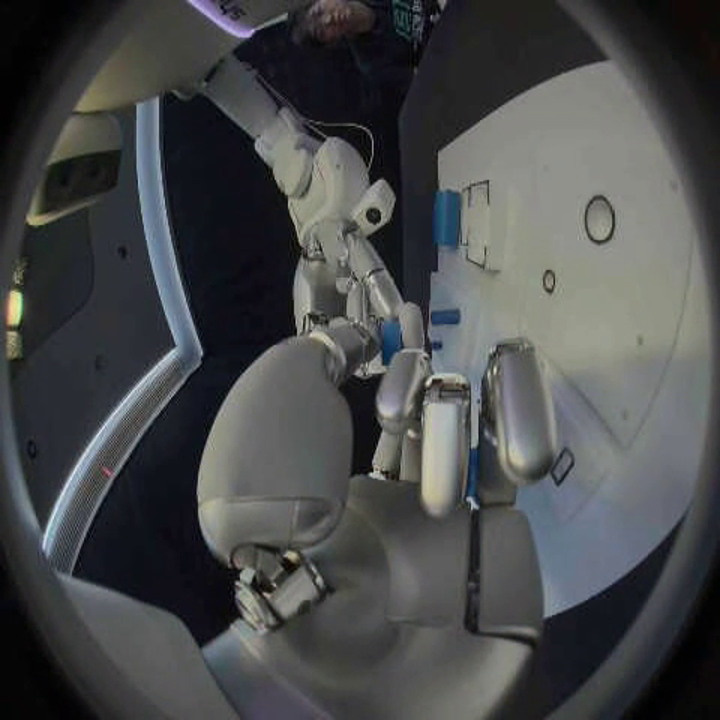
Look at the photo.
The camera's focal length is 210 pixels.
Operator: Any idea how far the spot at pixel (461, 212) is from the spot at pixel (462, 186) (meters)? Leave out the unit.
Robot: 0.026
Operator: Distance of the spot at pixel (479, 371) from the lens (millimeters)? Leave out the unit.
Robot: 215
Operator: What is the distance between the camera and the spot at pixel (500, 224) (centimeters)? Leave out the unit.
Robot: 14.2
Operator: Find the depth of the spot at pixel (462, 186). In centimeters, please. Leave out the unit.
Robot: 19.6
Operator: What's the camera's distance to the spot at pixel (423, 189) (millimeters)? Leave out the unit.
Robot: 349
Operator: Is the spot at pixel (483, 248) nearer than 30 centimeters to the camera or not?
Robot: Yes
